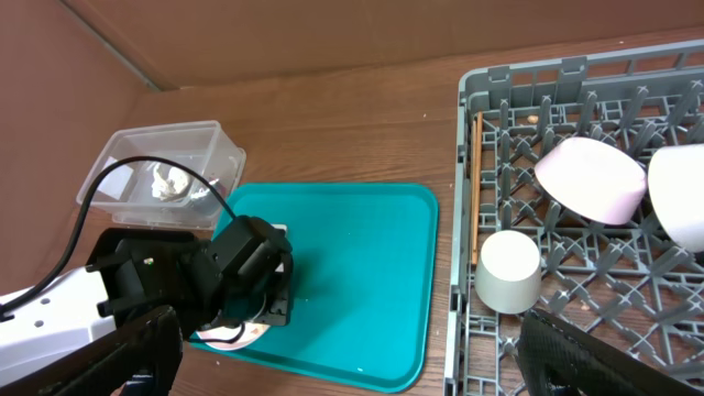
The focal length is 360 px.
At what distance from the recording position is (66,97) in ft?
2.878

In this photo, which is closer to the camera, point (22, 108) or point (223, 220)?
point (223, 220)

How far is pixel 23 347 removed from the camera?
0.805 ft

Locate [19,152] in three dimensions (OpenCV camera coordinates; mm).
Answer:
(-742, -99, 796)

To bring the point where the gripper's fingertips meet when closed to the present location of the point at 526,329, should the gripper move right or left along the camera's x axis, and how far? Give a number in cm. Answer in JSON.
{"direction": "right", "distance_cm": 4.6}

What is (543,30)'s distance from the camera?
0.607 m

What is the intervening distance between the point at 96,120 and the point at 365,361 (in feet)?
3.091

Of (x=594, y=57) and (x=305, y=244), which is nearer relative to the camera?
(x=594, y=57)

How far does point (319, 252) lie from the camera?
591 millimetres

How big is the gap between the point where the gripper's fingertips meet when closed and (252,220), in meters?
0.286

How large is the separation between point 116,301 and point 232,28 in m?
0.667

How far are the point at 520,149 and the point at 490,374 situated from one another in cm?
31.6

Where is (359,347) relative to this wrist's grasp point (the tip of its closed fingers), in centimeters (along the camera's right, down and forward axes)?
(1.5, 17.7, 40.5)

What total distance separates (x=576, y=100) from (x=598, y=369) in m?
0.580

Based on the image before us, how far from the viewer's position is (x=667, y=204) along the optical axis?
0.358m

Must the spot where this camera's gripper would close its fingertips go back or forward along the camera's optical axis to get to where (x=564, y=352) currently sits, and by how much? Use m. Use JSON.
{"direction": "back", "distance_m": 0.020}

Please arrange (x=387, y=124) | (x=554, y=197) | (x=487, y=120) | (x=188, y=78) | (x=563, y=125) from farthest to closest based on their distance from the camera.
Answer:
1. (x=188, y=78)
2. (x=387, y=124)
3. (x=487, y=120)
4. (x=563, y=125)
5. (x=554, y=197)

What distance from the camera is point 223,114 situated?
2.849ft

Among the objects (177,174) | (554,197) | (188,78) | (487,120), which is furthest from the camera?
(188,78)

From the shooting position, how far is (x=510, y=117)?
0.570 meters

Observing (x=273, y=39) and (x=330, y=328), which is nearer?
(x=330, y=328)

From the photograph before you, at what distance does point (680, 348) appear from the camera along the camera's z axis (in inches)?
14.79

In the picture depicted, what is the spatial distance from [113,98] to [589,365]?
1196mm

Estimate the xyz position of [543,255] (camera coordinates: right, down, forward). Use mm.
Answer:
(256, 78, 465)

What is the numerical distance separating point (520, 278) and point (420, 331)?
6.91 inches

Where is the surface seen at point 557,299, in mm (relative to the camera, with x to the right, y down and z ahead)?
(250, 124, 425)

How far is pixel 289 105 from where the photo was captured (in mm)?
800
